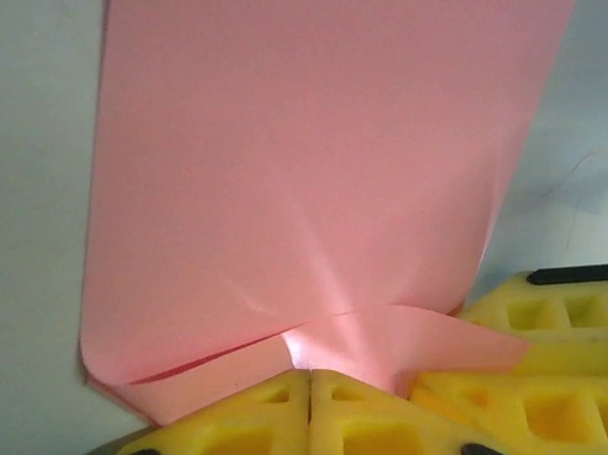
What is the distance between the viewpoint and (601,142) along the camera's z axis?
0.167 meters

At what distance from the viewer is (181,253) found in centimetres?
6.5

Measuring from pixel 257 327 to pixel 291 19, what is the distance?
0.156 ft

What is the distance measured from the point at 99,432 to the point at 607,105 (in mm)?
173

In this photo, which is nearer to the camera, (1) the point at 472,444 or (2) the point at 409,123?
(1) the point at 472,444

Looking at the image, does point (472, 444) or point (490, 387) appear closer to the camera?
point (472, 444)

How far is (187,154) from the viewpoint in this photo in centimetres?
6.1

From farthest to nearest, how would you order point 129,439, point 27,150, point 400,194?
1. point 400,194
2. point 129,439
3. point 27,150

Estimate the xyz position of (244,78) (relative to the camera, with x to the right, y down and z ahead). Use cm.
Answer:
(-0.8, -2.0, 6.3)

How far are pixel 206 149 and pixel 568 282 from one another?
10.3 centimetres

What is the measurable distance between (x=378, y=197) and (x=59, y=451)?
0.209 feet

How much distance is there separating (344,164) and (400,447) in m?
0.045

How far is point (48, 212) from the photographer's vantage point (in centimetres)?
5.2

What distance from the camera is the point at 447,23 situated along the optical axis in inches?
3.43

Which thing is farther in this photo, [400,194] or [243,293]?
[400,194]

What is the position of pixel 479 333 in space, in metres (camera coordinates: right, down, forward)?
(0.039, 0.024, 0.109)

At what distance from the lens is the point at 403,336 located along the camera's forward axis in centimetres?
10.9

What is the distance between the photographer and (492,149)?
115 mm

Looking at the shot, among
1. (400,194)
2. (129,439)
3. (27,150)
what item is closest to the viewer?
(27,150)

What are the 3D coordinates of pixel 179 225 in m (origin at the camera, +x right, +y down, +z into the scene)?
(-0.016, 0.000, 0.063)

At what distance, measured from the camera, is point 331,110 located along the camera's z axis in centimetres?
7.5

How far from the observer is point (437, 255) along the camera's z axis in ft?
0.371
